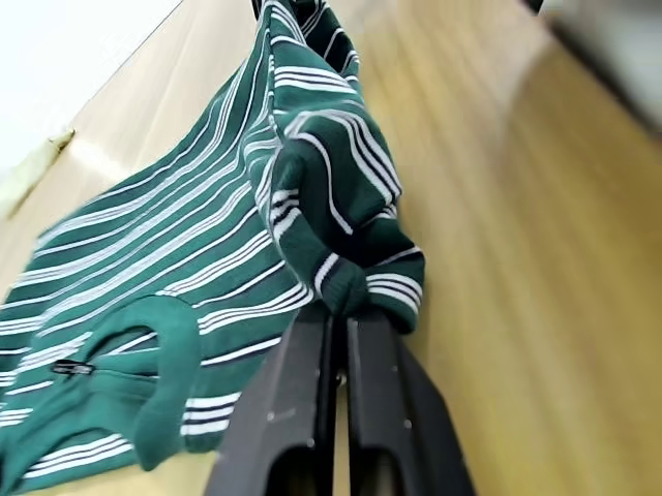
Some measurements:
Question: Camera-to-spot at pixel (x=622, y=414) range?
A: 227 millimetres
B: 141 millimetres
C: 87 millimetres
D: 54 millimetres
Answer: C

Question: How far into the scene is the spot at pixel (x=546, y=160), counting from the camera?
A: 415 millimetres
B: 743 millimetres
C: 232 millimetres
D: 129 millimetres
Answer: D

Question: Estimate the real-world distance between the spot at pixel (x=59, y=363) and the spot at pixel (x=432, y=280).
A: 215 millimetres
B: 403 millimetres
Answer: A

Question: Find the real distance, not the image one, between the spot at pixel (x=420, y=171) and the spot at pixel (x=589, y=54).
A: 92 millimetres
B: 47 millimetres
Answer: A

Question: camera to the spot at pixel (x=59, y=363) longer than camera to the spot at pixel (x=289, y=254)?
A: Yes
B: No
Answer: A

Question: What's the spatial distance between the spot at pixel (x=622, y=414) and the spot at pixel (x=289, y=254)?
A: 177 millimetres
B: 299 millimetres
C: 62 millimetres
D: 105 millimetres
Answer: D

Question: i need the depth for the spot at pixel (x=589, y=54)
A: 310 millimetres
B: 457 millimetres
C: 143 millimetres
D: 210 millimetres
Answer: C

